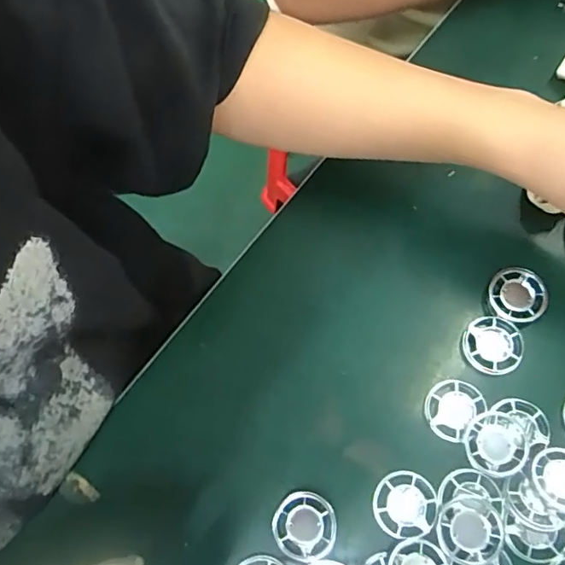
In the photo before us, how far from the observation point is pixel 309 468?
343 mm

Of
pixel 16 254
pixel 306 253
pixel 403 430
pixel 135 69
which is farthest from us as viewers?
pixel 306 253

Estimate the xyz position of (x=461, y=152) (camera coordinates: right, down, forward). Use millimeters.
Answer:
(108, -78, 324)

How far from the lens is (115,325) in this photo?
37.2 centimetres

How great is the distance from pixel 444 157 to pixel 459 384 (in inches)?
5.79

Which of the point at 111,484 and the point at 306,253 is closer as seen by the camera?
the point at 111,484

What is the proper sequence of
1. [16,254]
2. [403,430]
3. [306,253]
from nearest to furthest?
[16,254] < [403,430] < [306,253]

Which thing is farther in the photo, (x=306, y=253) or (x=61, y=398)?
(x=306, y=253)

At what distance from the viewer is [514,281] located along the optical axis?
37.2 cm

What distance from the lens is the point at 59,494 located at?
354 millimetres

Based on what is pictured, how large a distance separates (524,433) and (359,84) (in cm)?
24.1

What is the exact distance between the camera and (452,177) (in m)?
0.414

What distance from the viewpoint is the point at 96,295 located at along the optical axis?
1.116 ft

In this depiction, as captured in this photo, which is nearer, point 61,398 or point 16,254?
point 16,254

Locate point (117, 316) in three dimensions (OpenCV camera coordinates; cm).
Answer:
(-11.2, 2.3, 37.1)

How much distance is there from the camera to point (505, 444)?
0.328 meters

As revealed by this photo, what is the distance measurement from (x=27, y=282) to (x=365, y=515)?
0.232 metres

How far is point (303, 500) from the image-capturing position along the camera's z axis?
33.1 centimetres

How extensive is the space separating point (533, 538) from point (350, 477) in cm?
11.4

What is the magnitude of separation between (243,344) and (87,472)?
131 millimetres

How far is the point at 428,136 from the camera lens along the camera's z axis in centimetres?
32.9

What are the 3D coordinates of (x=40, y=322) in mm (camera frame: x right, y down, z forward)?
(-119, 20, 269)

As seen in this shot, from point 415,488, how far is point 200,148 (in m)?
0.258
